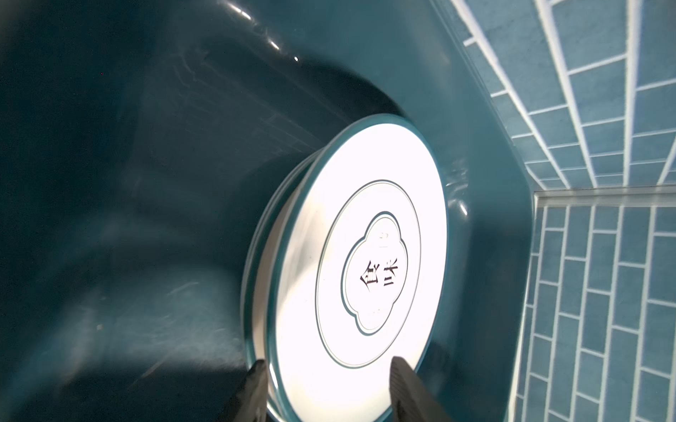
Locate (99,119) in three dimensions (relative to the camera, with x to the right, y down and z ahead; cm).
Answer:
(-9.0, -3.2, 8.9)

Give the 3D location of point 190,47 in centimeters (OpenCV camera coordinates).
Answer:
(-6.4, -6.6, 10.7)

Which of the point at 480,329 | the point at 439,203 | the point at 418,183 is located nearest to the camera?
the point at 418,183

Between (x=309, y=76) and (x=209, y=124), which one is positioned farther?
(x=309, y=76)

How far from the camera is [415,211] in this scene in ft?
0.626

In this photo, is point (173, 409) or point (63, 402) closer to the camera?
point (63, 402)

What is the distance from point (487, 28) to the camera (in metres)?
0.208

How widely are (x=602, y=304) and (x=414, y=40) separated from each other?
0.744 metres

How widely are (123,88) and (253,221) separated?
7.4 cm

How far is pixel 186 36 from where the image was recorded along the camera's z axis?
0.105 metres

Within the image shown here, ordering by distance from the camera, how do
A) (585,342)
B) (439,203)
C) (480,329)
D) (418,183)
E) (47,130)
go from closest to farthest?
(47,130)
(418,183)
(439,203)
(480,329)
(585,342)

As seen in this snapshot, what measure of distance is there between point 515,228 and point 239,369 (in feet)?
0.951

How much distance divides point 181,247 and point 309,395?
0.306 ft

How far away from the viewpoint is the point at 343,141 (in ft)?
0.386

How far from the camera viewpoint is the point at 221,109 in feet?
0.390

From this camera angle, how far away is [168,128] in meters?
0.105

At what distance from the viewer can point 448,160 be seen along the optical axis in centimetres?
22.5

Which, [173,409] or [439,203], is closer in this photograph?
[173,409]

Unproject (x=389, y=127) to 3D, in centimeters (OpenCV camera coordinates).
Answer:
(2.8, -4.2, 13.6)

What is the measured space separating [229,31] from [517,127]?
15.08 inches

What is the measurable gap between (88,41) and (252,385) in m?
0.124

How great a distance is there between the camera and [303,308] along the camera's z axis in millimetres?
115

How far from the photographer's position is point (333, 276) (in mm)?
137
